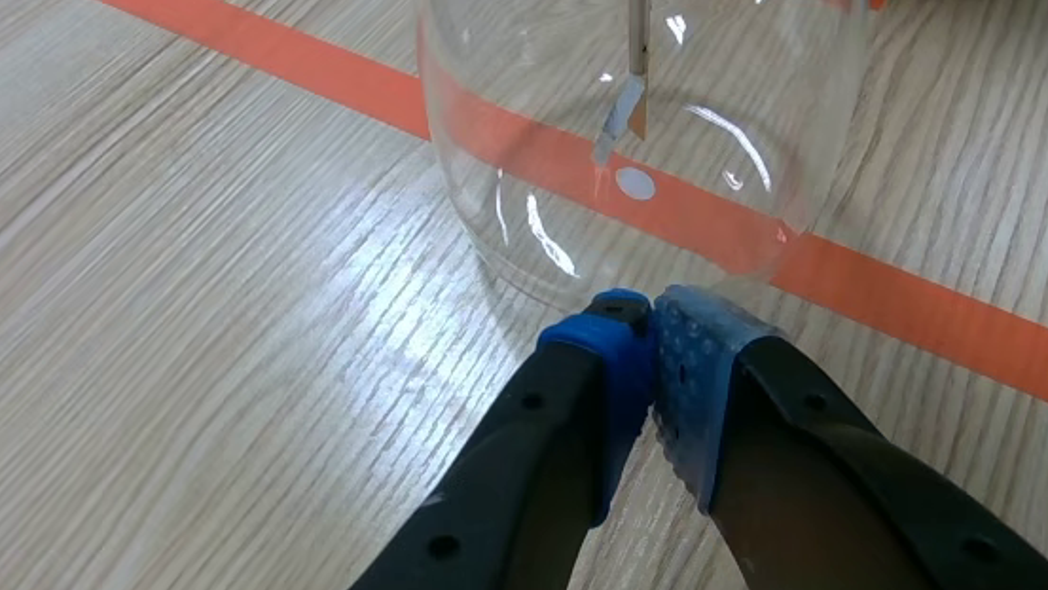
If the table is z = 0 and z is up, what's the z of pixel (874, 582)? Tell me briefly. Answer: Relative to the table, the height of pixel (874, 582) is 0.072 metres.
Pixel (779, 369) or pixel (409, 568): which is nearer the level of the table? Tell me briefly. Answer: The one that's lower is pixel (779, 369).
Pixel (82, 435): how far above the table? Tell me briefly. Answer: Measured up from the table, pixel (82, 435) is at 0.000 metres.
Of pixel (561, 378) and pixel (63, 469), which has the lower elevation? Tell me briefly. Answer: The one that's lower is pixel (63, 469).
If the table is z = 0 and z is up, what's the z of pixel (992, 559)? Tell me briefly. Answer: Relative to the table, the height of pixel (992, 559) is 0.082 metres.
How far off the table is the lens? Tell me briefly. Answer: The lens's height over the table is 0.161 metres.
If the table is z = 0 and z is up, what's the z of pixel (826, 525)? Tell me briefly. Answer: Pixel (826, 525) is 0.065 metres above the table.
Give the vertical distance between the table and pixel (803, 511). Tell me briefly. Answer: Pixel (803, 511) is 0.061 metres above the table.
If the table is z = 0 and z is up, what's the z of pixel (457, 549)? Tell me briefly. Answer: Relative to the table, the height of pixel (457, 549) is 0.080 metres.
